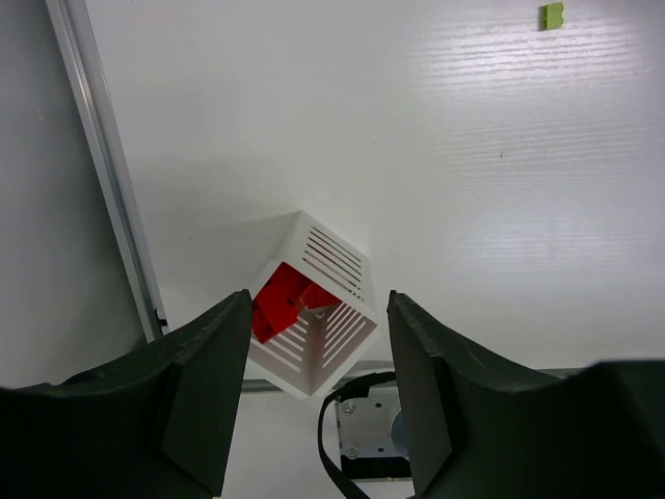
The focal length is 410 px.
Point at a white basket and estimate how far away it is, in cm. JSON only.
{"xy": [306, 359], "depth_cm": 31.4}
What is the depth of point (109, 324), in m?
0.45
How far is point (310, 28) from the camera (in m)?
0.29
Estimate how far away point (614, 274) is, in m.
0.35
